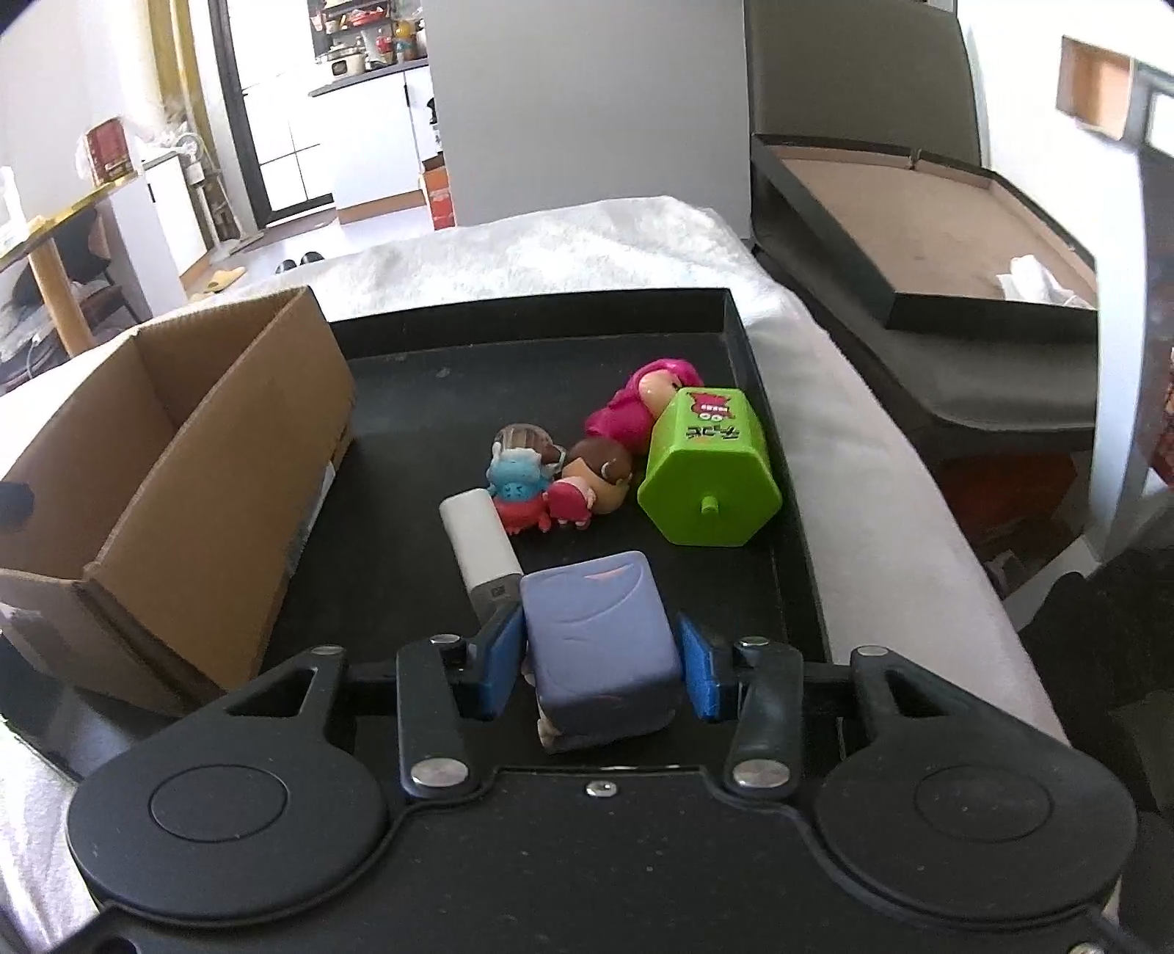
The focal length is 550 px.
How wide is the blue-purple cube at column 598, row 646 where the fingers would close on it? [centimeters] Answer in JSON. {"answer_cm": 3.3}
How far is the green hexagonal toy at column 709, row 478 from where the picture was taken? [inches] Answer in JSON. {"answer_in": 7.6}
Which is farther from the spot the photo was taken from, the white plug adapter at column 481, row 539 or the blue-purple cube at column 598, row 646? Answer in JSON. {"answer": "white plug adapter"}
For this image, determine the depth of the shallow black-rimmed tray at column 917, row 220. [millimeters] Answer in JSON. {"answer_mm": 453}
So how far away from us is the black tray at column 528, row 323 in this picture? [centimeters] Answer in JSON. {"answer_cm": 33.5}
